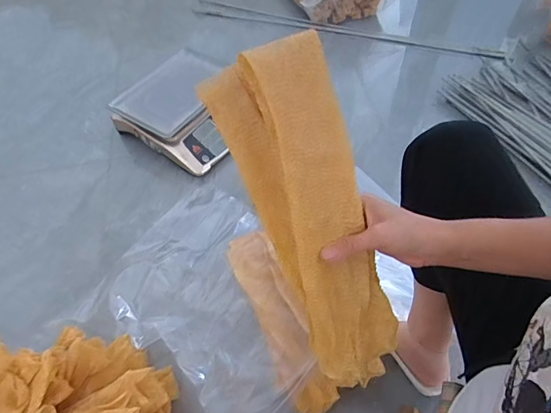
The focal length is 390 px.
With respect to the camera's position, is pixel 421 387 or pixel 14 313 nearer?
pixel 421 387

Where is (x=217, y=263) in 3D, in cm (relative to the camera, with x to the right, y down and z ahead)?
(-12.6, 12.4, 84.6)

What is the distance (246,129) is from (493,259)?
0.27 meters

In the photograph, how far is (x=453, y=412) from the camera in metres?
0.43

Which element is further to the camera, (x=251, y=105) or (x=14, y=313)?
(x=14, y=313)

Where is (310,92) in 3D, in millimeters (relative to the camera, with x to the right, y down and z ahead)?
(32, -104, 355)

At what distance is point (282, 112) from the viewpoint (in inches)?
13.25

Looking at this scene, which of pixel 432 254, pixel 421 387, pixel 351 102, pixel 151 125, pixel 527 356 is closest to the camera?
pixel 527 356

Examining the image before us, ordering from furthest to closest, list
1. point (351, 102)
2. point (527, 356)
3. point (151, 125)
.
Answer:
point (351, 102) > point (151, 125) > point (527, 356)

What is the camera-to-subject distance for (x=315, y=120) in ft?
1.19

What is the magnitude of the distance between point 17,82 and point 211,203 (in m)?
0.91

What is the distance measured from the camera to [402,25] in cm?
150.7

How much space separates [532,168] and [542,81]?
0.36m

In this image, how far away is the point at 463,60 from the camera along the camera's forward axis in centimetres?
123.6

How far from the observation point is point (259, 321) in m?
0.75

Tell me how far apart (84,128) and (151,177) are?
305mm

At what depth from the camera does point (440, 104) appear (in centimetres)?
112.8

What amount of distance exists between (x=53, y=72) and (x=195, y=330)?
111.8cm

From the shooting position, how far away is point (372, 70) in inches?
50.96

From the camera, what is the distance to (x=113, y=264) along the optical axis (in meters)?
0.87

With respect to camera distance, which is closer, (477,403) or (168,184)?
(477,403)

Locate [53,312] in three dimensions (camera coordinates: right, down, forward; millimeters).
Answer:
(-468, 224, 828)

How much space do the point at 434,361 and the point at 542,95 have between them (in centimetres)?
89.0
